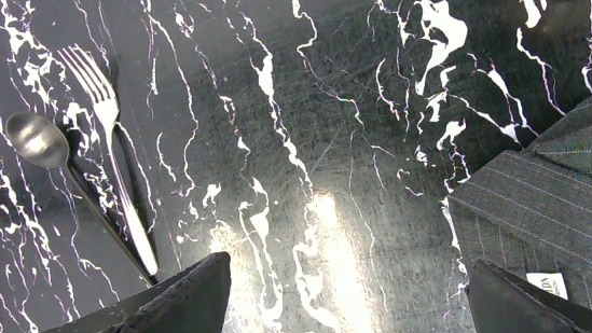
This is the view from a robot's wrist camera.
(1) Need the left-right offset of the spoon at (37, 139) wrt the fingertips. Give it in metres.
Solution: Close to 0.263m to the left.
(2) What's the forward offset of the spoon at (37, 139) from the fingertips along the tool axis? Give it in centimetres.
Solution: 19.6cm more.
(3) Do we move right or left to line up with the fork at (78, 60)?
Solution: Left, I think.
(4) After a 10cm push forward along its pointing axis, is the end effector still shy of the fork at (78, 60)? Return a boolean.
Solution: True
